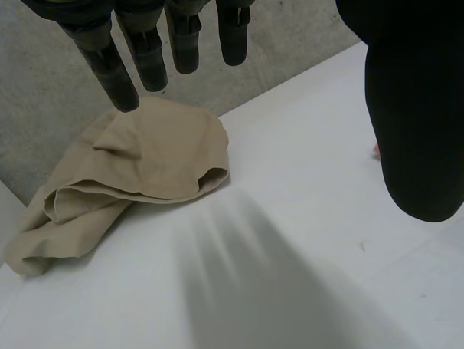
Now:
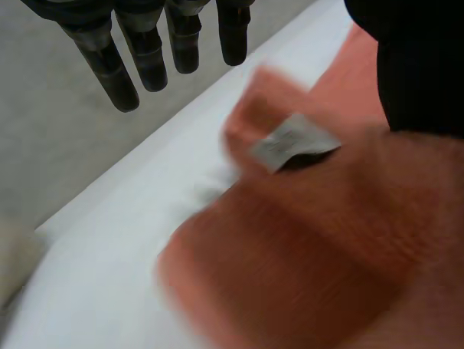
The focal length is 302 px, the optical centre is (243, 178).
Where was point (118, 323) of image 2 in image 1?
[345, 168]
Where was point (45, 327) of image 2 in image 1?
[274, 169]
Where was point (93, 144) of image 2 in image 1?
[256, 70]
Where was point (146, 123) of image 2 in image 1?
[299, 63]
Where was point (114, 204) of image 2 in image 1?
[291, 114]
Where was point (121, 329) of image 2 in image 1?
[350, 170]
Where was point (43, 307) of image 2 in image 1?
[262, 161]
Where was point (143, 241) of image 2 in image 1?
[343, 134]
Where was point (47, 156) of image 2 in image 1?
[222, 72]
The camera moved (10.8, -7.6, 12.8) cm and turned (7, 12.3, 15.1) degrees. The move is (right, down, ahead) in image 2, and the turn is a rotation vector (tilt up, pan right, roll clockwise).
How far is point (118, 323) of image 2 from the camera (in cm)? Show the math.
Same point in image 1: (345, 168)
Lens distortion: small
Corrected for the turn = (345, 168) rotated by (-7, -12.3, -15.1) degrees = (276, 188)
Disparity in x = 276 - 118 = 158 px
Pixels from centre = 276 - 243 = 33 px
Depth = (focal length * move right - pixels from centre * move ahead) / disparity = (302 * 10.8 - 33 * 12.8) / 158 = (3261.6 - 422.4) / 158 = 2839.2 / 158 = 18.0 cm
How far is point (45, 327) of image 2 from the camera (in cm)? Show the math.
Same point in image 1: (274, 169)
Lens distortion: small
Corrected for the turn = (274, 169) rotated by (-7, -12.3, -15.1) degrees = (211, 206)
Disparity in x = 211 - 45 = 166 px
Pixels from centre = 211 - 243 = -32 px
Depth = (focal length * move right - pixels from centre * move ahead) / disparity = (302 * 10.8 - (-32) * 12.8) / 166 = (3261.6 - (-409.6)) / 166 = 3671.2 / 166 = 22.1 cm
